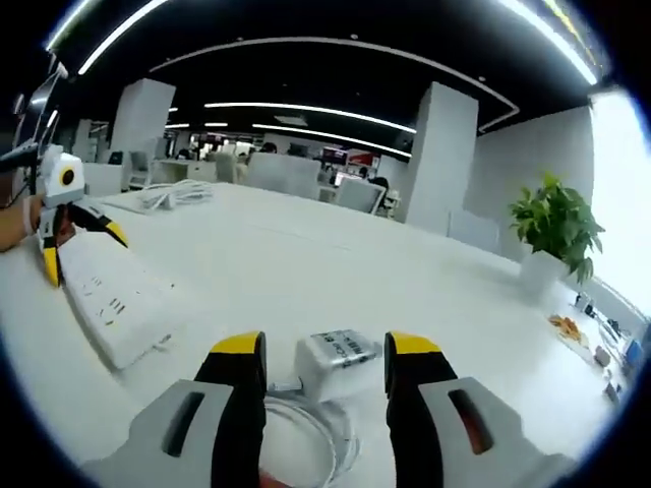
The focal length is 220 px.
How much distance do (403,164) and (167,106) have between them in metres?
5.710

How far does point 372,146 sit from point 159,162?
4441 mm

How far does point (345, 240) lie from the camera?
50.0cm

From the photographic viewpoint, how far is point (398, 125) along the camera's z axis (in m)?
3.751

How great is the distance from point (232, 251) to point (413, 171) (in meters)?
2.982

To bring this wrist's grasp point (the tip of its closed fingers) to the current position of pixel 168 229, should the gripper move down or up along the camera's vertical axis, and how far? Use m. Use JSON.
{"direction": "up", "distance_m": 0.080}

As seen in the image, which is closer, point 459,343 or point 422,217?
point 459,343

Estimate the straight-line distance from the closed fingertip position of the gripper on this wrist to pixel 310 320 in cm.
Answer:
7.8

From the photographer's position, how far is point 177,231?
1.040 ft

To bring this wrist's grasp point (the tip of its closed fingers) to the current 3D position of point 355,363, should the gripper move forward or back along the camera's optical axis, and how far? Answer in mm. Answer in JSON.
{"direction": "back", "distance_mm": 24}

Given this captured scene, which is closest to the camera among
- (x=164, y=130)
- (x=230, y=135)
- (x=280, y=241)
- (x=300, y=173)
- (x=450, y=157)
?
(x=280, y=241)

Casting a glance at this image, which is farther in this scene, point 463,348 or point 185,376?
point 463,348

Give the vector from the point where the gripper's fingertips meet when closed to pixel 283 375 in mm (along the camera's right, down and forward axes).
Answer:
(-41, 38, 1)

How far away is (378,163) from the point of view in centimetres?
475.4

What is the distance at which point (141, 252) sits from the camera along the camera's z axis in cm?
21.6

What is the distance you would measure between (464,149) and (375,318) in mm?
3155

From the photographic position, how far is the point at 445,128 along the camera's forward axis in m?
2.328

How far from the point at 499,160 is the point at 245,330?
3411 mm

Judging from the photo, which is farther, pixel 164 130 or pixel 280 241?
pixel 164 130

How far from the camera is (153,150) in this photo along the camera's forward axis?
2.556m

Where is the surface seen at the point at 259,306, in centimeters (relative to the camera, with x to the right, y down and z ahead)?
(-6.5, 6.3, 20.0)

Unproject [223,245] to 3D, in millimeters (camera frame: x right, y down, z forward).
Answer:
(-160, 4, 312)

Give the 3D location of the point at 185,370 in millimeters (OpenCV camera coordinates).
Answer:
(-95, 87, 104)

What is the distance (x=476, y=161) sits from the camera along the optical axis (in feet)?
8.777

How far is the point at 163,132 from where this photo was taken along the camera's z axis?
323.6 cm

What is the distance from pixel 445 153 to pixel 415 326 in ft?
9.765

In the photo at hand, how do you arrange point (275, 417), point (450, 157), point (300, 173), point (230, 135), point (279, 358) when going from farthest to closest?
1. point (230, 135)
2. point (450, 157)
3. point (300, 173)
4. point (279, 358)
5. point (275, 417)
